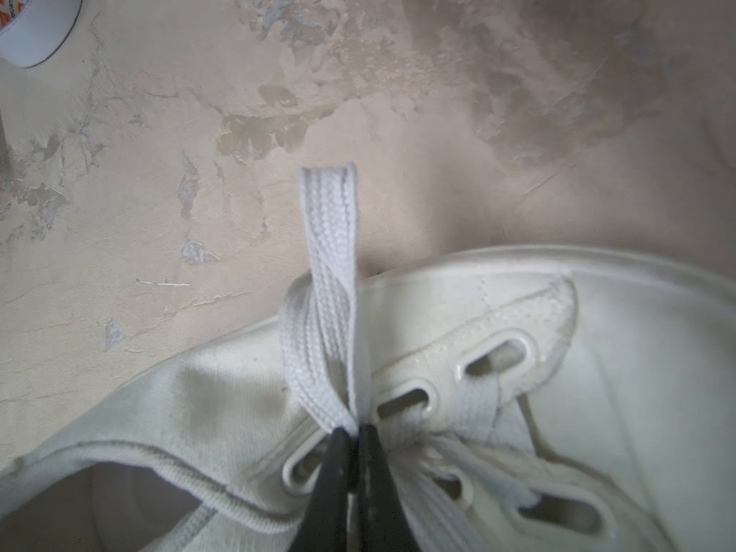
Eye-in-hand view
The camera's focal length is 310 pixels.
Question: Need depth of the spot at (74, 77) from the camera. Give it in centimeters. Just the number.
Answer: 22.6

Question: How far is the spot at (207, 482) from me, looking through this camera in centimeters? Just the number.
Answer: 8.5

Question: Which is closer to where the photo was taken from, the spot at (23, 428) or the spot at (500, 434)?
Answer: spot at (500, 434)

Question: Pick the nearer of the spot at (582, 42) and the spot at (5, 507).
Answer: spot at (5, 507)

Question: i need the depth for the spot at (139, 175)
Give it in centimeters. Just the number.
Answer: 19.4

